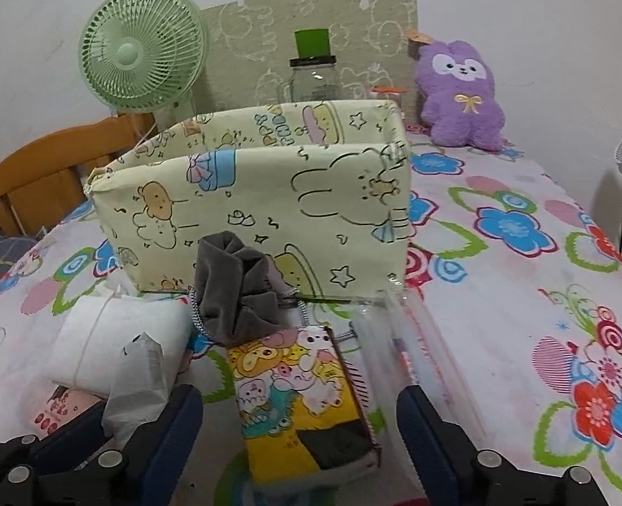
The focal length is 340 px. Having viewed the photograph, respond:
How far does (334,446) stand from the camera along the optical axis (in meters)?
0.11

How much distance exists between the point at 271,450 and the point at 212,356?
82mm

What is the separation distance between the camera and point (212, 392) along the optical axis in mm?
159

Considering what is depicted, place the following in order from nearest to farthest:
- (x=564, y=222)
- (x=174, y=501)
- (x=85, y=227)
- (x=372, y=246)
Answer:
(x=174, y=501)
(x=372, y=246)
(x=564, y=222)
(x=85, y=227)

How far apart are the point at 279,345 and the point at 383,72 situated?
23.04 inches

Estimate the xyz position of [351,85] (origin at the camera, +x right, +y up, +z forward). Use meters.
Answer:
(0.078, 0.321, 0.589)

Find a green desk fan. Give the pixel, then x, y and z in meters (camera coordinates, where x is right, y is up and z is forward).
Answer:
(142,52), at (-0.231, 0.296, 0.380)

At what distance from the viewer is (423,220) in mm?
283

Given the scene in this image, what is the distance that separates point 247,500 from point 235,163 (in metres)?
0.15

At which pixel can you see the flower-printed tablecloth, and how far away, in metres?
(577, 311), 0.175 metres

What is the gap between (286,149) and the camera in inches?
6.08

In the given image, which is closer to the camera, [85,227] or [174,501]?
[174,501]

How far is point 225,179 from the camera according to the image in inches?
6.55

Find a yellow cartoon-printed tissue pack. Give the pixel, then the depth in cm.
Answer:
(302, 399), 12.5 cm

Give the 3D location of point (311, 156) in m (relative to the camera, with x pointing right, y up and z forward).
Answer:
(0.001, 0.045, 0.152)

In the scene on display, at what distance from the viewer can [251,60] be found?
23.02 inches

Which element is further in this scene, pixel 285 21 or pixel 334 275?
pixel 285 21

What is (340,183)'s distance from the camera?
15.9 centimetres

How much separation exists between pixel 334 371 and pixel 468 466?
2.98 inches

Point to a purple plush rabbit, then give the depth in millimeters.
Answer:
(462, 96), 445 millimeters

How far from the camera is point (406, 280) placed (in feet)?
0.72
